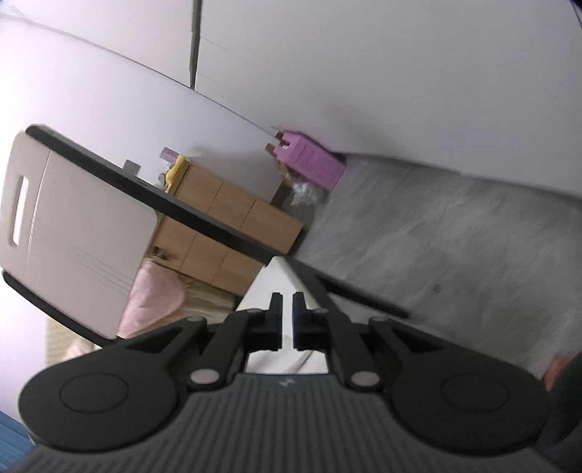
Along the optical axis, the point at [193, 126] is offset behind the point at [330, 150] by 18.4 centimetres.
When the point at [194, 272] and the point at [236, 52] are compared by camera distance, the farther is the point at [194, 272].
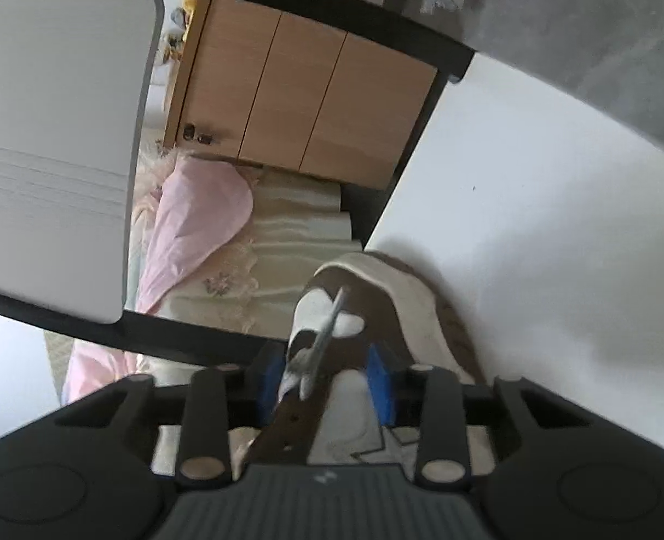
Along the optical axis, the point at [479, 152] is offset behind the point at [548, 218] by 4.7 centimetres.
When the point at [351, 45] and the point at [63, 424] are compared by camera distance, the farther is the point at [351, 45].
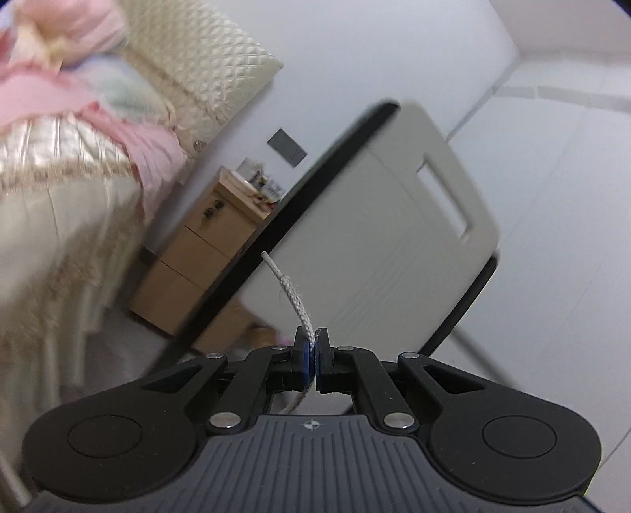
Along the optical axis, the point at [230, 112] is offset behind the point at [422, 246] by 61.8 centimetres.
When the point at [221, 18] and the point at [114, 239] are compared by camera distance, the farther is the point at [221, 18].
